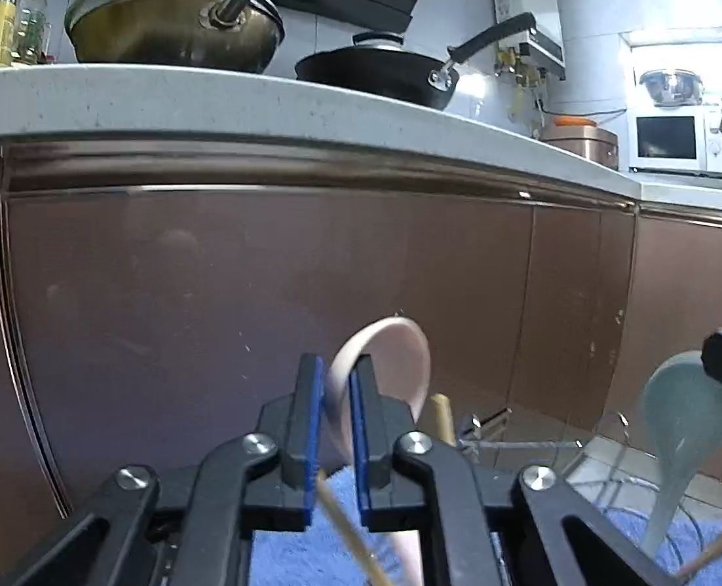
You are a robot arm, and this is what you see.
Distance, the pink spoon seen at (394,363) to point (61,291)? (in centimetres) Format: JSON
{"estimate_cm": 21.3}
Find the depth of point (550,557). (in centimetres) Format: JSON
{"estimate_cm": 4.8}
How far off is point (527,91) from whoever took this picture? (in centimetres) Format: JSON
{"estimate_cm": 137.2}
How far back from the lens is the pink spoon seen at (394,363)? (in centimetres) Format: JSON
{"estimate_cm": 13.4}
How much deeper does point (420,251) sit in the image than point (122,198)? (in centimetres) Format: JSON
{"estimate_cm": 16.4}
Is it the case that point (103,448) lies farther from the camera than point (61,291)? Format: JSON
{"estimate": true}
From this vantage point, how far off is point (240,269)? (in centimetres) Format: JSON
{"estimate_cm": 27.7}
